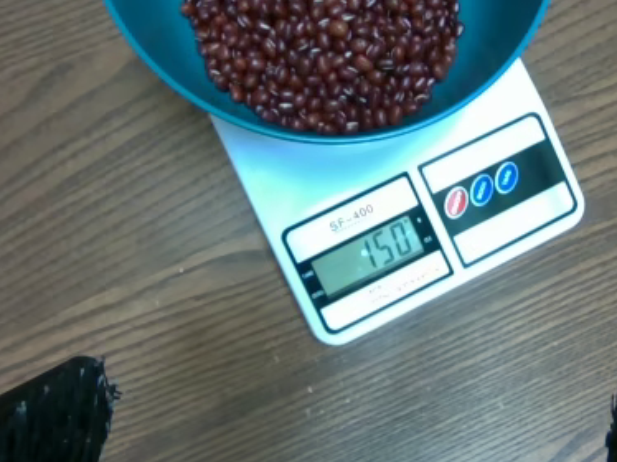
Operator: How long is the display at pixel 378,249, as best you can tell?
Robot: 5.3 centimeters
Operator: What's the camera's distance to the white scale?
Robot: 26.0 centimeters
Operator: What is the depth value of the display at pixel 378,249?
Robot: 26.1 centimeters
